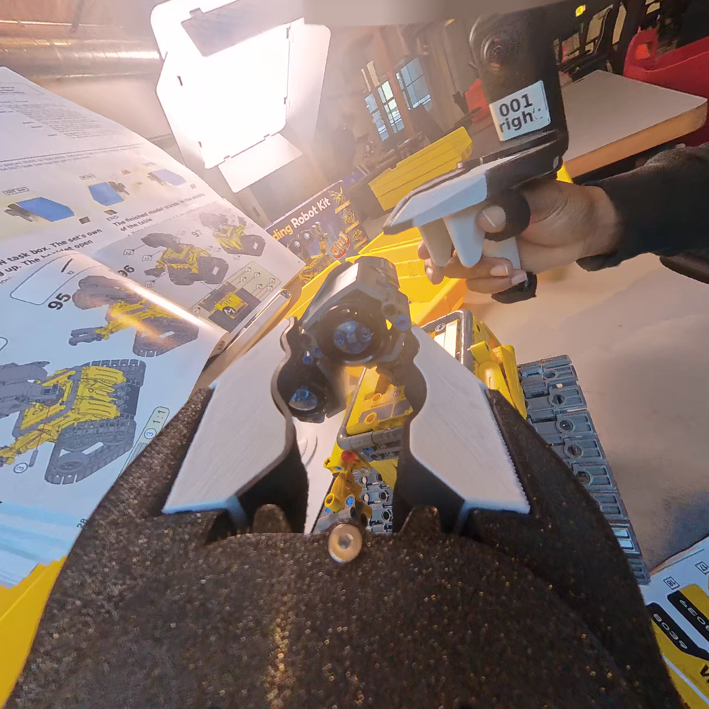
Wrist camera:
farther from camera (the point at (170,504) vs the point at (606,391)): The point at (606,391)
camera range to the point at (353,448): 6.4 inches
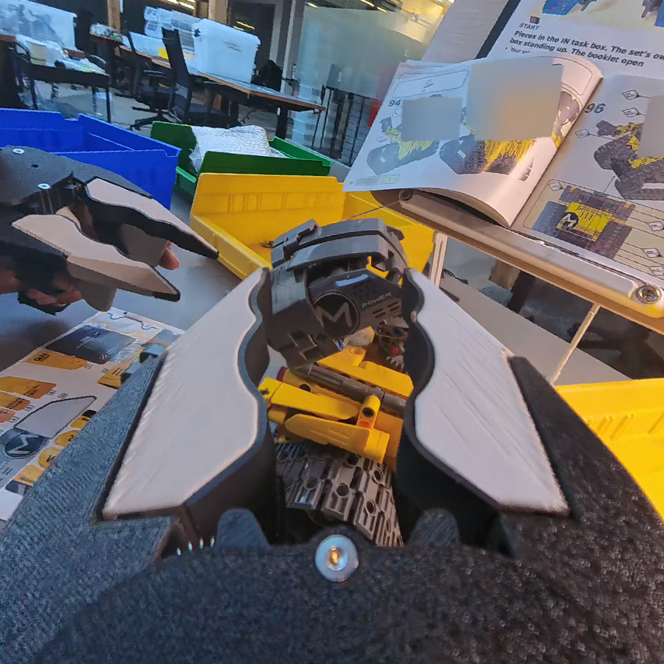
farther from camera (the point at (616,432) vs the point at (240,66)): The point at (240,66)
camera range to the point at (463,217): 11.7 inches
